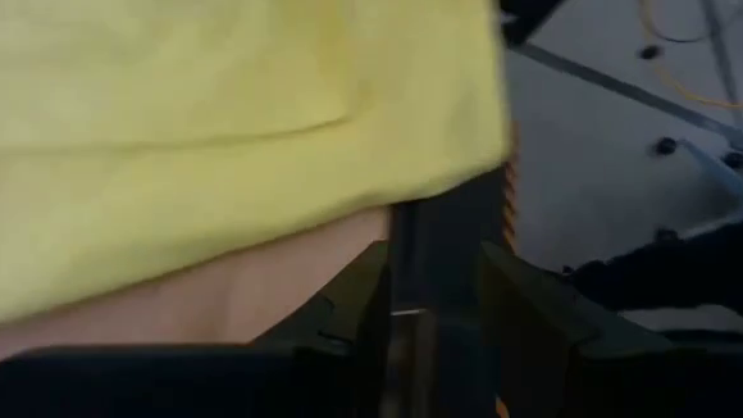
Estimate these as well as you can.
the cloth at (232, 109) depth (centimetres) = 18.0
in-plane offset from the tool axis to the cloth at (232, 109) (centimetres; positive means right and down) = [-8.4, -2.8]
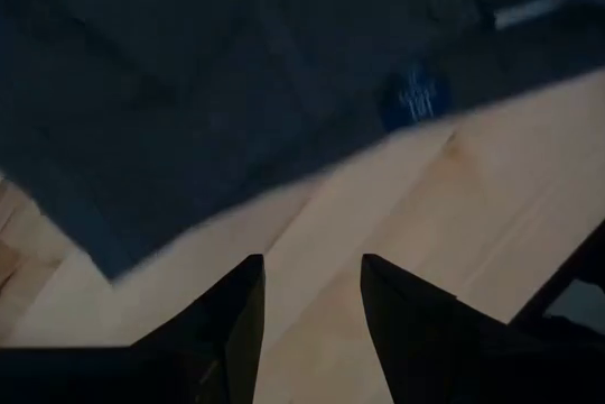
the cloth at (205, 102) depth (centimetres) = 18.5
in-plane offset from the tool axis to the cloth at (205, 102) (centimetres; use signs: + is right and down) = [-5.1, -4.2]
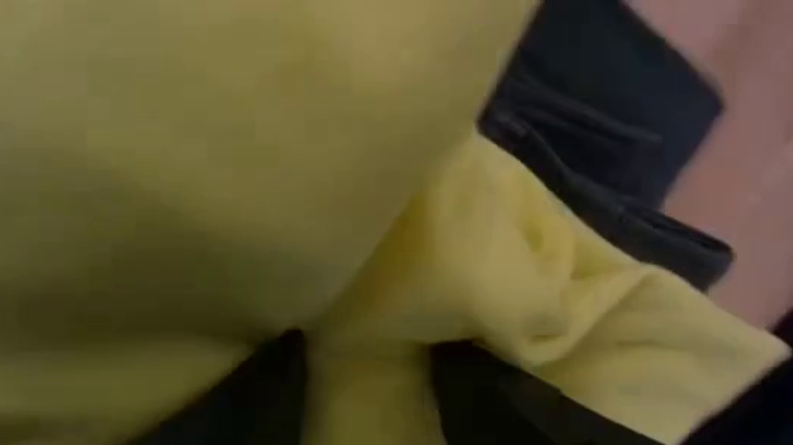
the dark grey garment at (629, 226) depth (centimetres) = 13.8
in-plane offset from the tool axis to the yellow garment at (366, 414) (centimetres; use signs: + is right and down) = [-0.3, 0.8]
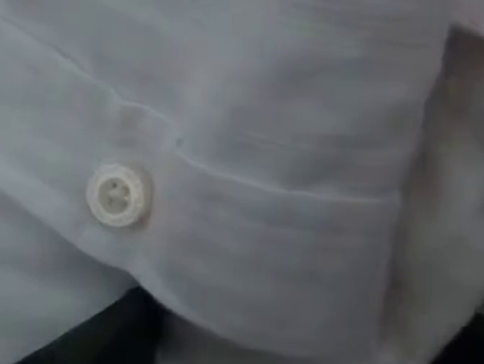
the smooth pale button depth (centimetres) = 9.6
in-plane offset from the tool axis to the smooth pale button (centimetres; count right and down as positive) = [-3.4, -2.8]
